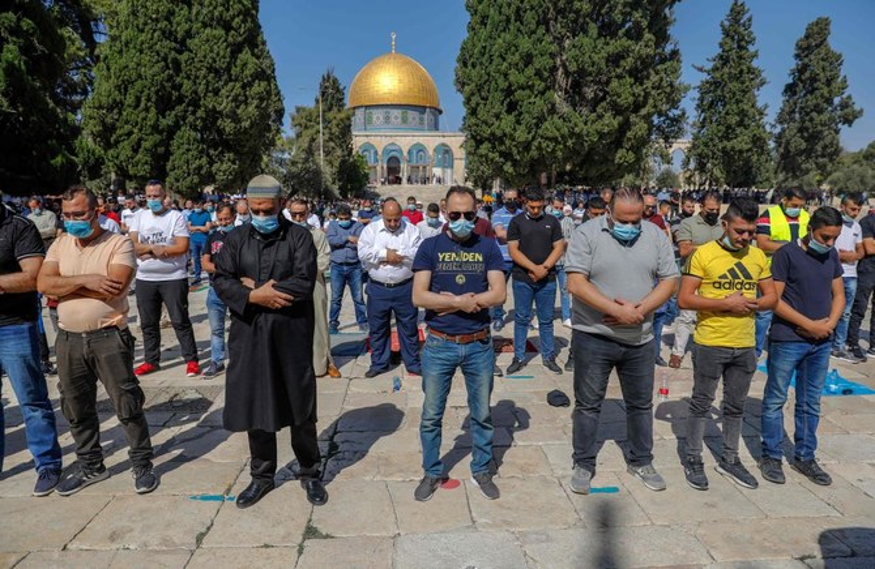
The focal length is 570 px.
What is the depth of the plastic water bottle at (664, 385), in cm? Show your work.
Endpoints: (664, 372), (664, 401)
True size ~ 28.7 cm
Size in pixels = 401 - 372 = 29 px
Depth = focal length * true size / size in pixels = 570 * 28.7 / 29 = 564.1 cm
